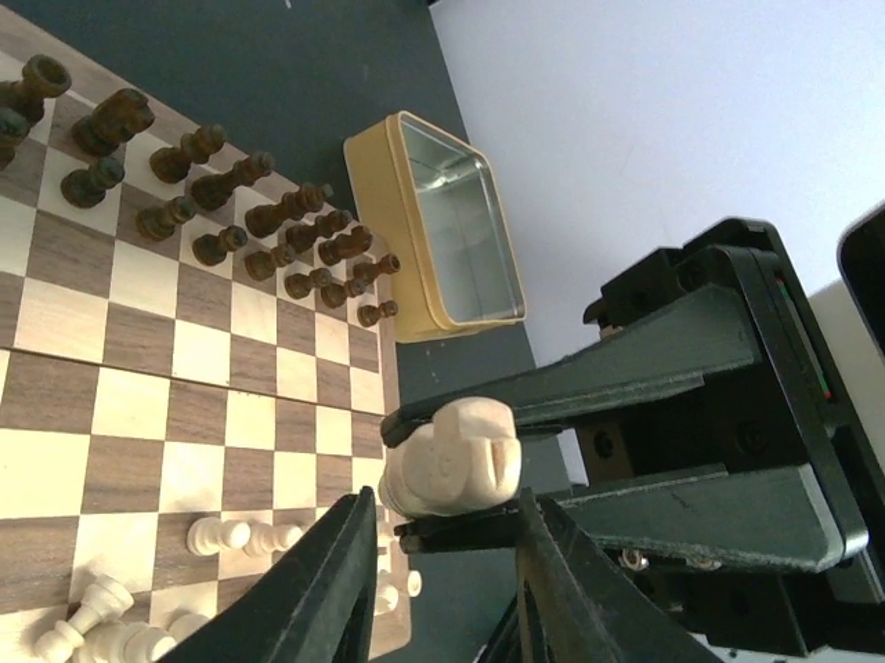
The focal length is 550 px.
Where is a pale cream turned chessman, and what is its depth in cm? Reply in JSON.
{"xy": [457, 466], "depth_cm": 7.8}
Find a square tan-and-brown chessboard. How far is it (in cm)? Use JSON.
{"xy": [176, 392], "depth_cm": 24.3}
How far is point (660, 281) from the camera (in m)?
0.144
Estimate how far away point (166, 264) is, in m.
0.255
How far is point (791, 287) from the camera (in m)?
0.129
